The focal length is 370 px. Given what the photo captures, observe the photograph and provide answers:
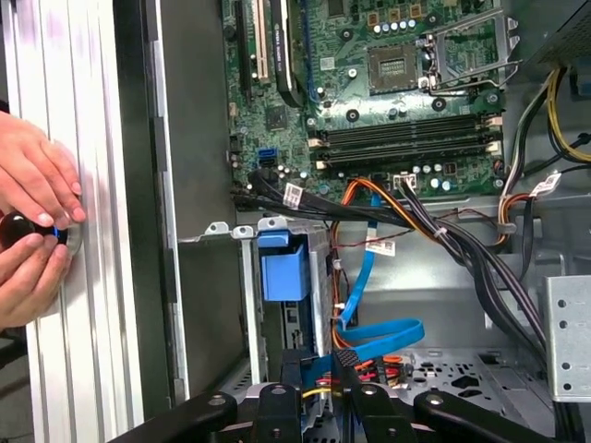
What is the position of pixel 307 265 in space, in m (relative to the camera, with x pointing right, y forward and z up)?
(0.009, 0.223, -0.024)

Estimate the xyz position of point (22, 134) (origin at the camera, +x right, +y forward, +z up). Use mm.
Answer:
(-304, 407, 103)

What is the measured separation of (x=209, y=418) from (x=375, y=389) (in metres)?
0.053

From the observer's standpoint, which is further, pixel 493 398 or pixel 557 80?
pixel 557 80

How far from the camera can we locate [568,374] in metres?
0.175

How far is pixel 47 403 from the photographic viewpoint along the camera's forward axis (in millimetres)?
443

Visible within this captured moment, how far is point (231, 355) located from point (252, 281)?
14.2 cm

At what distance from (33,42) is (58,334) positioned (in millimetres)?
355

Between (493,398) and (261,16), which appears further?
(261,16)

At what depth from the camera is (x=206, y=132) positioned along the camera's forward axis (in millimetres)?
308

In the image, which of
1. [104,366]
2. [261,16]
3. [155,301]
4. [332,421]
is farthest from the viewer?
[104,366]

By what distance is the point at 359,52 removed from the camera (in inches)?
13.26

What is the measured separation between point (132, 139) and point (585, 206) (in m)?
0.255

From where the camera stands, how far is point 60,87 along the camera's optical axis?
433 millimetres

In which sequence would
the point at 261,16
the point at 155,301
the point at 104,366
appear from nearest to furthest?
the point at 155,301, the point at 261,16, the point at 104,366

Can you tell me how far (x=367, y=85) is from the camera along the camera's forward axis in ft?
1.102

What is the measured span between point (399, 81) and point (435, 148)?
70 mm

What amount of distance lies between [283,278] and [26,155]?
0.354m

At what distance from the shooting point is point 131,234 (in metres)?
0.212

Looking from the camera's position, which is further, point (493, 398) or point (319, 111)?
point (319, 111)

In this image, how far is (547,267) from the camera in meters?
0.247

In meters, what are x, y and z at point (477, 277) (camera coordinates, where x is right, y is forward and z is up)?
(0.122, 0.240, -0.034)

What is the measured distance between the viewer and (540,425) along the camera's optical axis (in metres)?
0.216
